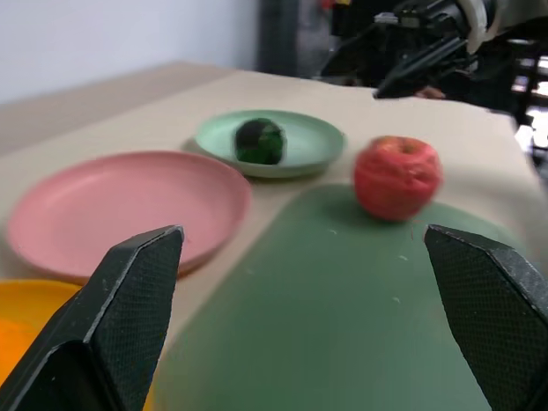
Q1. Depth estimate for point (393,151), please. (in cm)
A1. 29.7 centimeters from the camera.

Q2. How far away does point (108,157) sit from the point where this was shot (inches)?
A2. About 14.0 inches.

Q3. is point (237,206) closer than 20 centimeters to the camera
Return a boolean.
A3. false

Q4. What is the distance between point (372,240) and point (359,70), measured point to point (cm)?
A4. About 16.7 centimeters, straight-line.

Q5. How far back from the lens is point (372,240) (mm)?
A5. That's 295 millimeters.

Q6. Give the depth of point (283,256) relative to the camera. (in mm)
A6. That's 275 millimeters.

